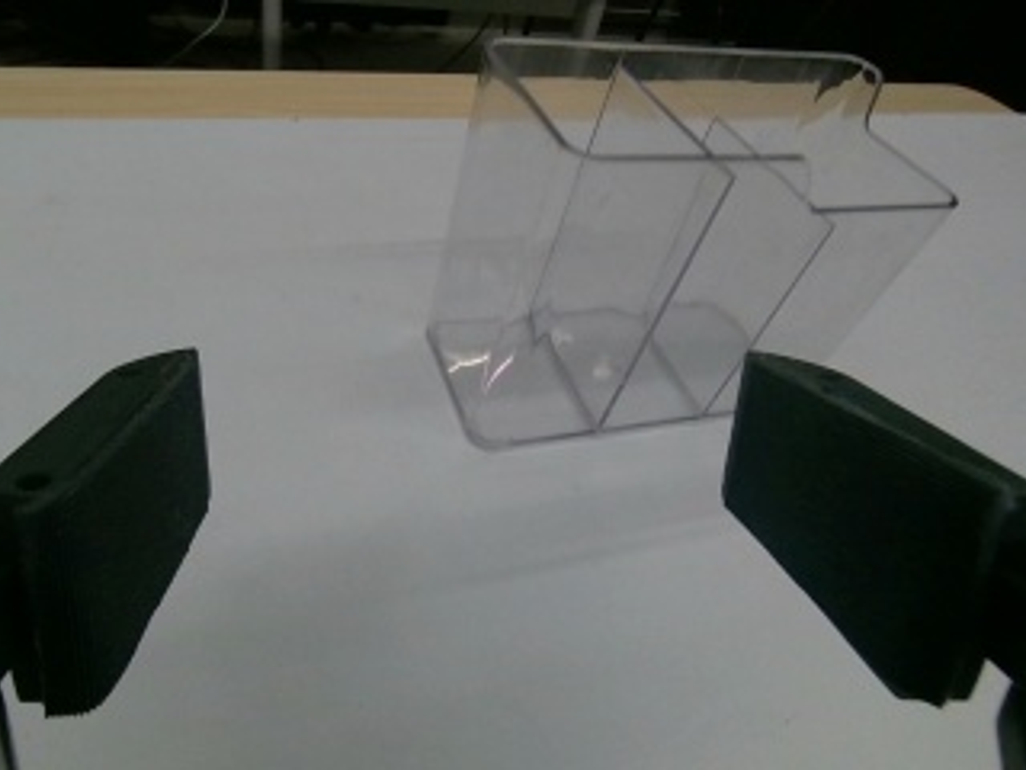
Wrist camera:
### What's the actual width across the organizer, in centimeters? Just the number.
13.8

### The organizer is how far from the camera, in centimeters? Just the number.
18.0

